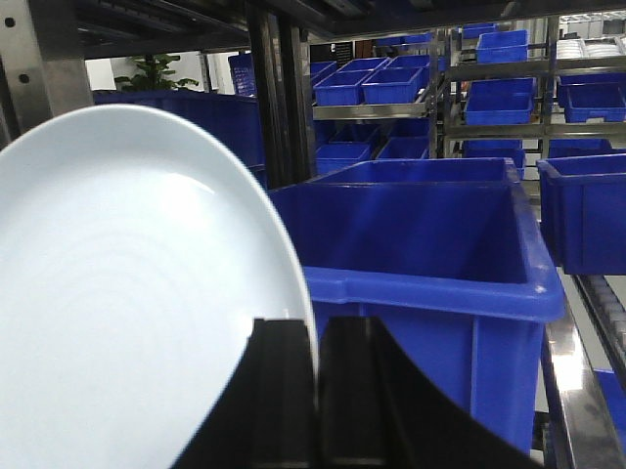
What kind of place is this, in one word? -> Warehouse
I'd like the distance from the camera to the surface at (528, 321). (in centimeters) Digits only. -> 27.2
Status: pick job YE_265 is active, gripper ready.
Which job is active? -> Job YE_265
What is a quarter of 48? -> A quarter of 48 is 12.
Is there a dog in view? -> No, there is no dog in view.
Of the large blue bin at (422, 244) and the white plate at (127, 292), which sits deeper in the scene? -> large blue bin
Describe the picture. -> A round white object is close to the camera, with a big blue bin behind it and metal shelves of blue bins in the background.
